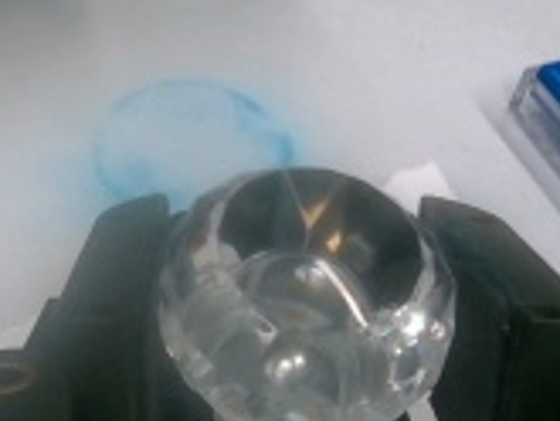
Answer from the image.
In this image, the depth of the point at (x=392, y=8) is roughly 22.2 cm.
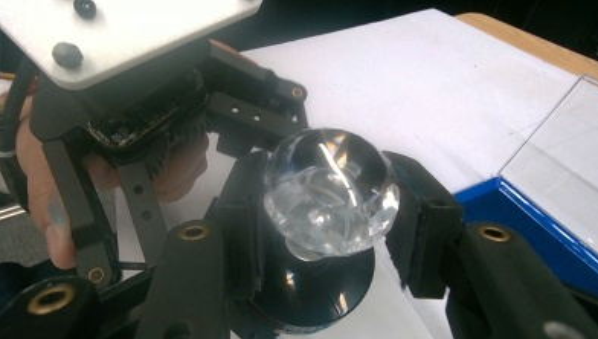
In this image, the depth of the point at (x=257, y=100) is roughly 15.6 cm.
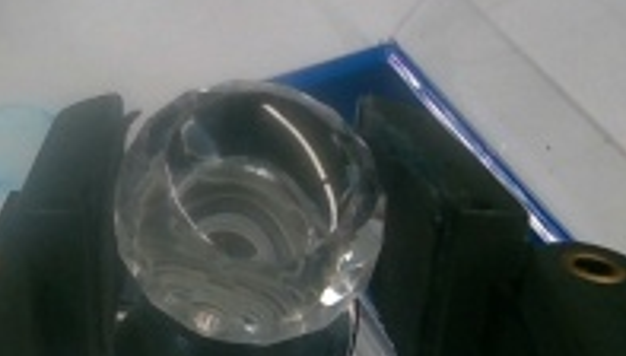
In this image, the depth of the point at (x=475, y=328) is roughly 8.4 cm.
